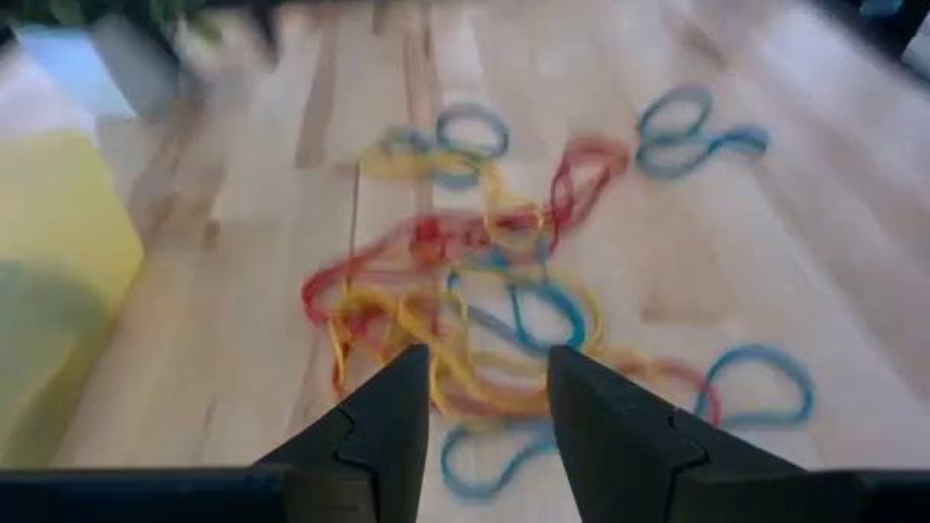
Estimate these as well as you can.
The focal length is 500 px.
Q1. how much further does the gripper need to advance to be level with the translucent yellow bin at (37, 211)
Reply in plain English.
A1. That'd be 9.4 centimetres.

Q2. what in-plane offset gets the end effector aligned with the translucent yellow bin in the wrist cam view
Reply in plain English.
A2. 17.2 centimetres to the left and 1.4 centimetres up, then it's aligned.

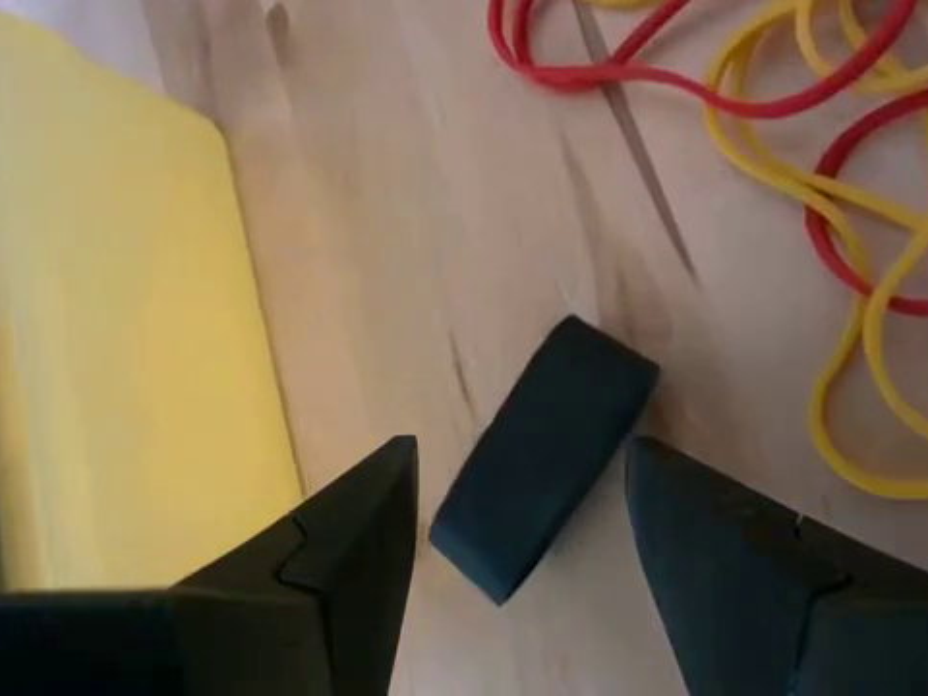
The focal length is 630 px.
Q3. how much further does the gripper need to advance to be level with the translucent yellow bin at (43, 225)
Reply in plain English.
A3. That'd be 4.3 centimetres.

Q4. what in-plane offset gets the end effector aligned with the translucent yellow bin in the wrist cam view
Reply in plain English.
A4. 10.5 centimetres to the left and 3.5 centimetres up, then it's aligned.

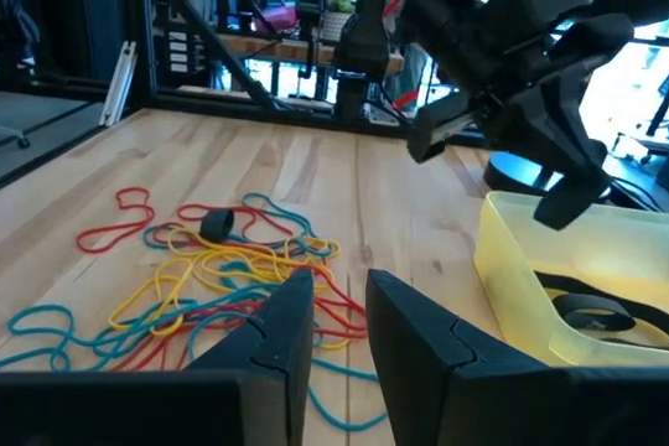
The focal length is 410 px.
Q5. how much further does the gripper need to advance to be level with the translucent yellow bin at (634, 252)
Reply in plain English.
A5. That'd be 25.4 centimetres.

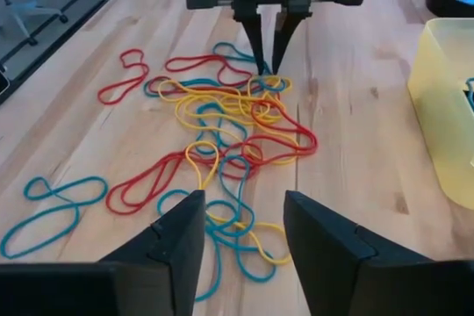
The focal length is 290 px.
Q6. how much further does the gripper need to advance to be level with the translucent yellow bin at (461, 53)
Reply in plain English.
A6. That'd be 22.2 centimetres.

